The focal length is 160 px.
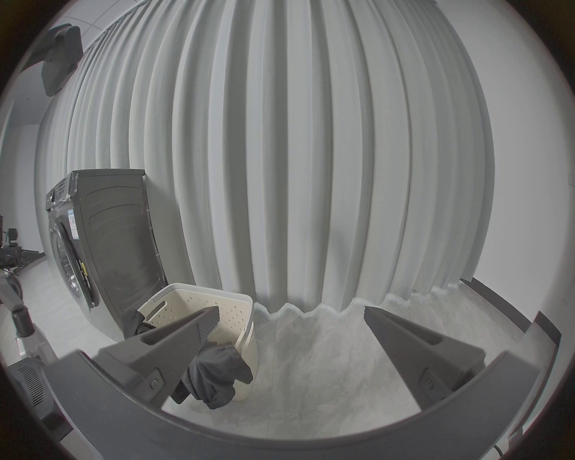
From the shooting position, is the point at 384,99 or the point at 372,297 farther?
the point at 372,297

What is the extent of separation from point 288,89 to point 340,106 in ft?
0.815

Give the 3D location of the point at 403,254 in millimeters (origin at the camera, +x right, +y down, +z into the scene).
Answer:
(673, 142, 772)

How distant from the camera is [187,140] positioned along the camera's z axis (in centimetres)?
58.4

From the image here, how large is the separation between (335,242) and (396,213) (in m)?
0.338

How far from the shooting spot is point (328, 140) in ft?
1.984

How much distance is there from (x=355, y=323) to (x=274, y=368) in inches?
18.87

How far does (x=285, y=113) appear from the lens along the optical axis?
0.590m

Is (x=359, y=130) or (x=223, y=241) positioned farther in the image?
(x=223, y=241)

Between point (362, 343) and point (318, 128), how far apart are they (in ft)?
3.264

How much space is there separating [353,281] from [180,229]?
0.988 m

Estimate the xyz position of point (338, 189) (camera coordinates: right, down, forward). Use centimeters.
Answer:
(23.2, -18.6, 67.9)

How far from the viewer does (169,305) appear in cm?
47.9

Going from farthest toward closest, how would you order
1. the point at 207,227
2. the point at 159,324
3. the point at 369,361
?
the point at 207,227 → the point at 369,361 → the point at 159,324

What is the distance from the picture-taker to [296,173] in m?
0.660

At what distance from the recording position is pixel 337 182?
0.674 meters

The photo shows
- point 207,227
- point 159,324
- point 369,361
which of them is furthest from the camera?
point 207,227

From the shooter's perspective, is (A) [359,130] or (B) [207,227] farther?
(B) [207,227]

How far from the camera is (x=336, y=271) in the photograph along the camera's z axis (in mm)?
769

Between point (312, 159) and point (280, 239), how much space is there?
1.256 ft

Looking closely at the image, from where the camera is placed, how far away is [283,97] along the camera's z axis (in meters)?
0.558

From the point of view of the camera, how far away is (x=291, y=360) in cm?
55.1

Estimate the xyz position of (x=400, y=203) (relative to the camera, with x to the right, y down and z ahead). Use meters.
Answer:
(0.534, -0.126, 0.636)
